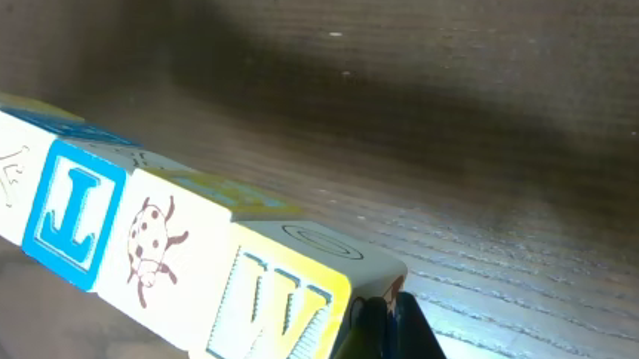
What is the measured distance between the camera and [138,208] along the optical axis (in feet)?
0.38

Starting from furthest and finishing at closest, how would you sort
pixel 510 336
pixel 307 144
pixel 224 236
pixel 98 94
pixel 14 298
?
pixel 14 298 → pixel 98 94 → pixel 307 144 → pixel 510 336 → pixel 224 236

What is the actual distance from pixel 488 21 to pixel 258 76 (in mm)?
101

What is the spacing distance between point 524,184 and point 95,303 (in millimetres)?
216

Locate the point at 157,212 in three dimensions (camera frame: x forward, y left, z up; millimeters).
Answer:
(112, 35, -7)

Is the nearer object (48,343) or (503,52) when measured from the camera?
(503,52)

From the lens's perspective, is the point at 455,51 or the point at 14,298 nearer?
the point at 455,51

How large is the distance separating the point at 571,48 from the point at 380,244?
97mm

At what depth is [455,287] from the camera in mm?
166

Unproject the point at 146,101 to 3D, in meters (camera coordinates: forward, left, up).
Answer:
(0.250, 0.085, 0.039)

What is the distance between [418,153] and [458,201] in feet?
0.08

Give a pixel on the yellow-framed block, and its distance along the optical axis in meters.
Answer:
[270,322], 0.096 meters

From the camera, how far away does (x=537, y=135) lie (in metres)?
0.15

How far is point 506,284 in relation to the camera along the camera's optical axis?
15.7 cm

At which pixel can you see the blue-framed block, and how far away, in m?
(67,209), 0.126 m

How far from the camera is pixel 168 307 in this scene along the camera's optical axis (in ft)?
0.35

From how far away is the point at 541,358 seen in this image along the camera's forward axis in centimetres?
15.0

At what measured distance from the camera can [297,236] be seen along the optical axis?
107 millimetres

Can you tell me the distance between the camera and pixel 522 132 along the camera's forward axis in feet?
0.52
